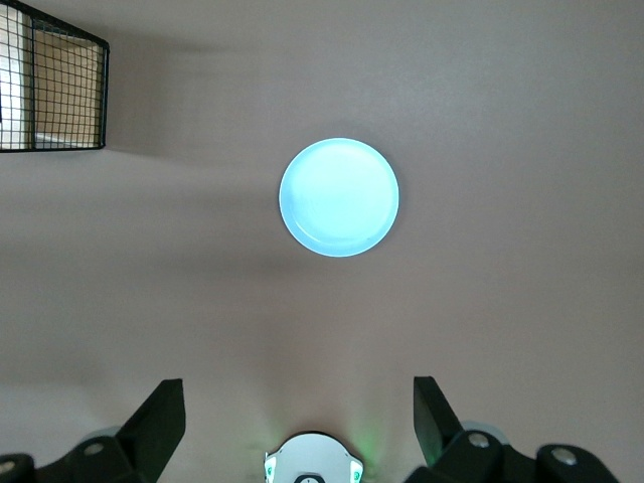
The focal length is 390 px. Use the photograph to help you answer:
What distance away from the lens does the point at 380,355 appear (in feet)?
2.246

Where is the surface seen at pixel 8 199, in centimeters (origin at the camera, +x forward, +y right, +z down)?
(64.2, -52.6, -7.2)

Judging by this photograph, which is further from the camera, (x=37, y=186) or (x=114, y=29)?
(x=37, y=186)

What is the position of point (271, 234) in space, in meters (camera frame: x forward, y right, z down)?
(0.638, -0.087, -0.013)

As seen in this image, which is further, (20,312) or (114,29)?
(20,312)

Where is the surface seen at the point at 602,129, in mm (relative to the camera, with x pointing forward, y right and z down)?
(569, 410, -168)

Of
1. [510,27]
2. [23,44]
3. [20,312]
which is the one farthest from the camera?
[20,312]

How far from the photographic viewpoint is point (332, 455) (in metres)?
0.707

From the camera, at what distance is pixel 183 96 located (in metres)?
0.586

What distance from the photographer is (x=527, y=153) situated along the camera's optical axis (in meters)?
0.584

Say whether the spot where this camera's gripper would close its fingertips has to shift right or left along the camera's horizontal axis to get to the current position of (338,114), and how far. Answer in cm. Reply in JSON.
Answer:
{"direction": "right", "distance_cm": 3.2}

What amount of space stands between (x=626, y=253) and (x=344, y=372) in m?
0.503

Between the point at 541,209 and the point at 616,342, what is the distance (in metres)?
0.277

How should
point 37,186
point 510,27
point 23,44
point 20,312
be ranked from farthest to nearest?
point 20,312 → point 37,186 → point 510,27 → point 23,44

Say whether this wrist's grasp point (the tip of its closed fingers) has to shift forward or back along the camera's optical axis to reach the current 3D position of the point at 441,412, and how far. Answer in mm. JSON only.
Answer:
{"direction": "back", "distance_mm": 44}

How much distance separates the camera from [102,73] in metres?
0.573

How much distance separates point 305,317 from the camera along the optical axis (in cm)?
67.2

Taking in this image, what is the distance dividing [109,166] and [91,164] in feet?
0.099

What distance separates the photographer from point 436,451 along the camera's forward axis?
118 millimetres

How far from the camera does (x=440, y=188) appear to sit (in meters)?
0.605

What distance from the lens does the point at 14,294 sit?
2.254 ft

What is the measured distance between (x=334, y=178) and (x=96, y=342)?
526mm

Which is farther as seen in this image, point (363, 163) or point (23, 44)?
point (363, 163)

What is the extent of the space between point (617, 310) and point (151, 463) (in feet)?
2.469

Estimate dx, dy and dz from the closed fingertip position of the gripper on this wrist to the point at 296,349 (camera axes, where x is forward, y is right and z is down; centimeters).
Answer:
(52.6, -3.9, 12.9)

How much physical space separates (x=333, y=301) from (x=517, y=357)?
1.103 feet

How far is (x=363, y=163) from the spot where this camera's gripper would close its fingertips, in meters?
0.475
